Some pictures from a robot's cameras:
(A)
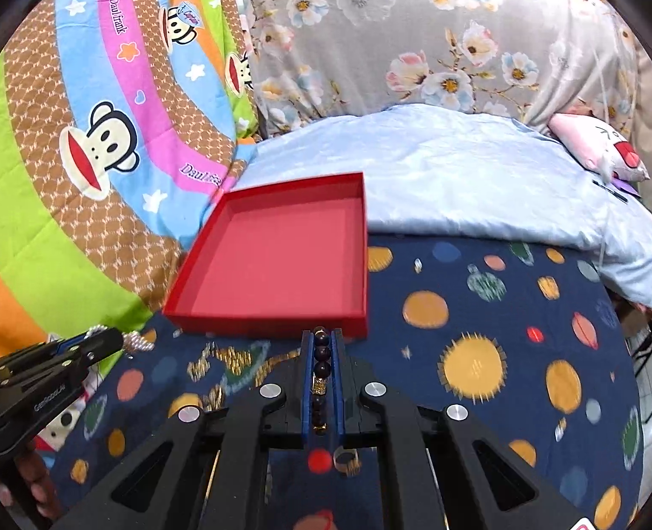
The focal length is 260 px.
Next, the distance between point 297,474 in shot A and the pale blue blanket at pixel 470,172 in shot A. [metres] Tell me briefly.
Looks like 0.582 m.

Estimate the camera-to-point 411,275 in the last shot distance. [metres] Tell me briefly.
The camera is 0.315 m from point 411,275 in the last shot.

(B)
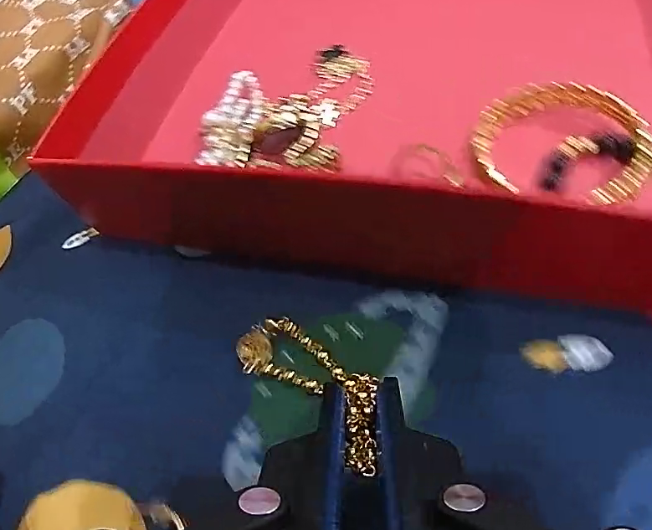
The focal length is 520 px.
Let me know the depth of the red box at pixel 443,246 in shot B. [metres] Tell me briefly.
Roughly 0.126 m from the viewpoint.

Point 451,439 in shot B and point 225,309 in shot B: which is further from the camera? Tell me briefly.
Looks like point 225,309 in shot B.

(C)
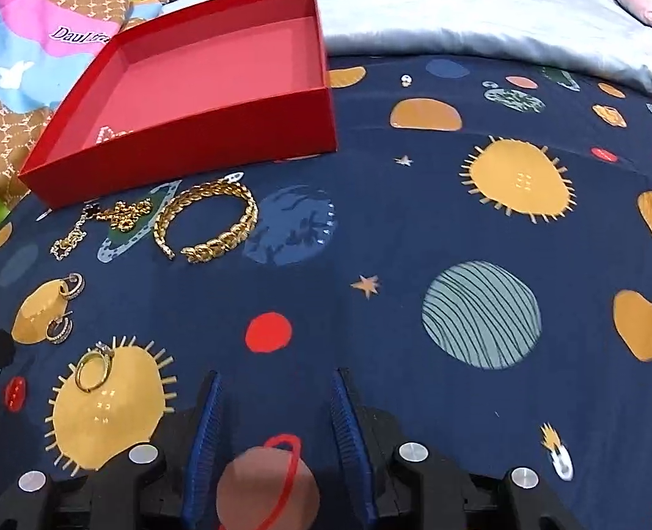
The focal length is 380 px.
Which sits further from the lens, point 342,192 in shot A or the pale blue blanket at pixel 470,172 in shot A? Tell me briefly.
I think the pale blue blanket at pixel 470,172 in shot A.

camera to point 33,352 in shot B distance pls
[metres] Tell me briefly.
0.156 m.

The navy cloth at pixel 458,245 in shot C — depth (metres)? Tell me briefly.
Depth: 0.165 m.

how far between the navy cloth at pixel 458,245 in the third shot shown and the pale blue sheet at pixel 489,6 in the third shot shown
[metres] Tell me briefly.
It comes to 0.442 m.

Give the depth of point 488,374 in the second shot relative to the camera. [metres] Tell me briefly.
It's roughly 0.123 m from the lens.

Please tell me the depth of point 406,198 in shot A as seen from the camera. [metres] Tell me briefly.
Estimated at 0.399 m.

